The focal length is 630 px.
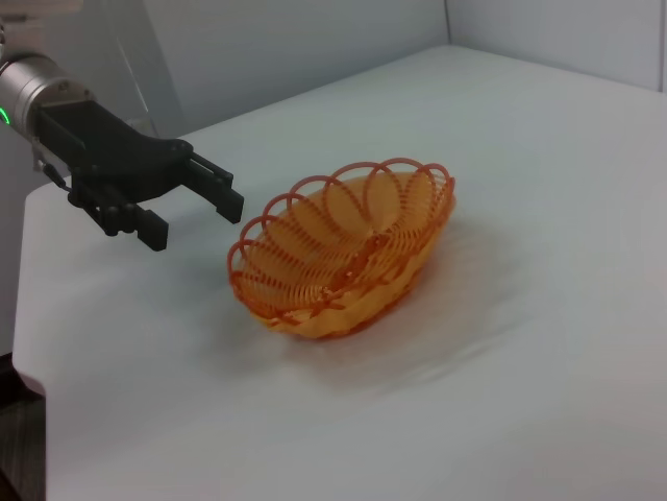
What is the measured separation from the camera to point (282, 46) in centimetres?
86.6

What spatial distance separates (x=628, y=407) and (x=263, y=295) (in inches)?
8.90

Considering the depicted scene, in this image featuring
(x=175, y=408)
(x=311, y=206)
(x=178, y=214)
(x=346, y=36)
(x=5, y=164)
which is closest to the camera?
(x=175, y=408)

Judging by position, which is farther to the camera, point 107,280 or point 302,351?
point 107,280

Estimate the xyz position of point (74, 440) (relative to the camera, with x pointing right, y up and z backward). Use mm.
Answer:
(-154, -109, -368)

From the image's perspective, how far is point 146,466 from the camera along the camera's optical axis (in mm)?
337

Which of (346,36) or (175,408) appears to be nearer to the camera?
(175,408)

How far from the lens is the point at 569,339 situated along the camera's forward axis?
34.3 centimetres

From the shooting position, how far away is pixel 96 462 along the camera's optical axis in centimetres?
34.8

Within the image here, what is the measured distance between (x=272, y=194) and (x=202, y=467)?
0.324 metres

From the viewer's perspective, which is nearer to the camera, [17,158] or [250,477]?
[250,477]

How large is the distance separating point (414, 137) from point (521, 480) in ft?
1.406

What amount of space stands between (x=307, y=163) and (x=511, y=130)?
0.203m

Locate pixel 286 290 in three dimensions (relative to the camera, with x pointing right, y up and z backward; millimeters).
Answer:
(-38, -27, -434)

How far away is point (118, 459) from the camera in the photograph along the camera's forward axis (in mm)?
346

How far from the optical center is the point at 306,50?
87.9 centimetres

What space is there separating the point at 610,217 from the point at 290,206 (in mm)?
225

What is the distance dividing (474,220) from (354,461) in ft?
0.751

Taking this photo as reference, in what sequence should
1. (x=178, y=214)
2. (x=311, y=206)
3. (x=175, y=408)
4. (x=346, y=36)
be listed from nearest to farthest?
(x=175, y=408) < (x=311, y=206) < (x=178, y=214) < (x=346, y=36)

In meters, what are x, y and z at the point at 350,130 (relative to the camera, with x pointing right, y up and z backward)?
(0.011, 0.135, -0.706)

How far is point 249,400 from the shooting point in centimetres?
36.2

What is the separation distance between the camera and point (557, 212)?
456 mm

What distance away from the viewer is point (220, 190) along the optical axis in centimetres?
41.9
